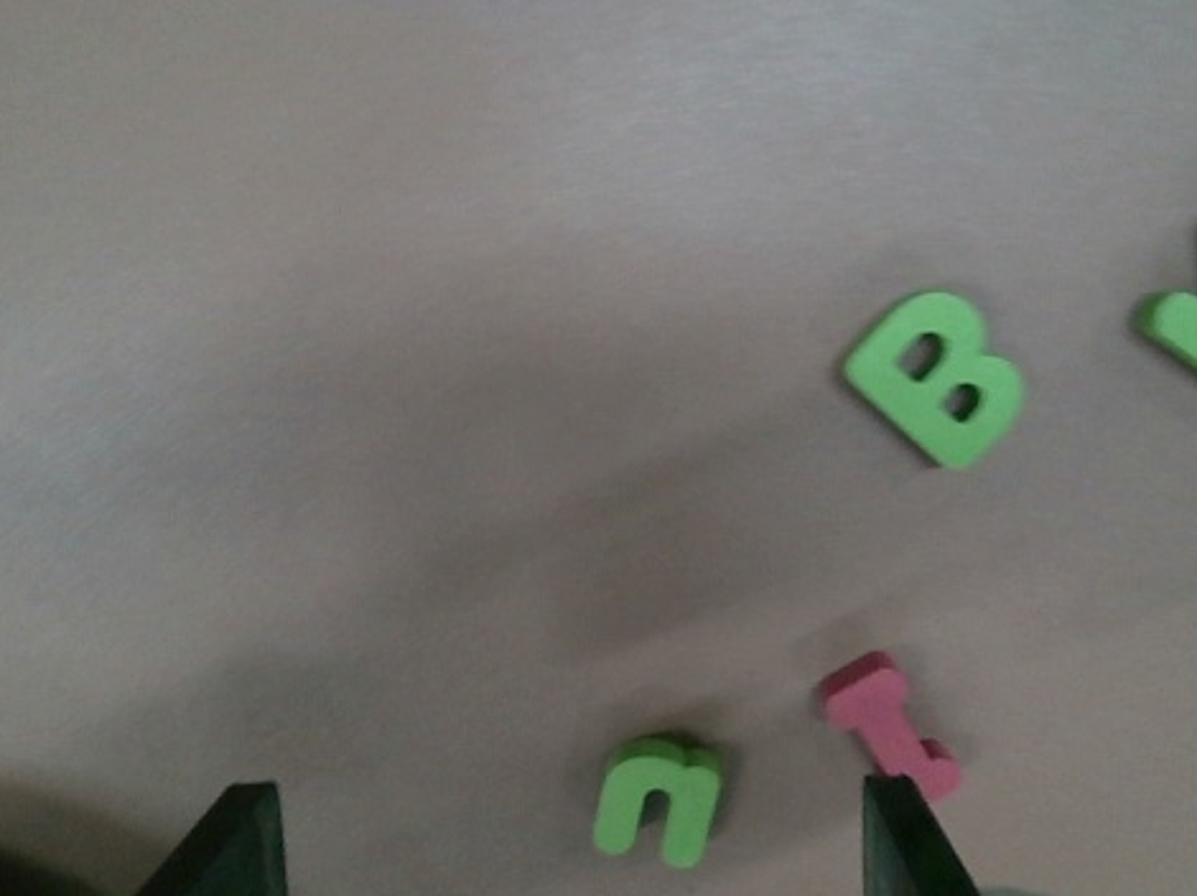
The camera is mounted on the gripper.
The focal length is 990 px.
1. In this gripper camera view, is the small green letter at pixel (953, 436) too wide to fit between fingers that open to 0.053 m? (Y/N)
N
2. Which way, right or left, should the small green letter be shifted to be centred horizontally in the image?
left
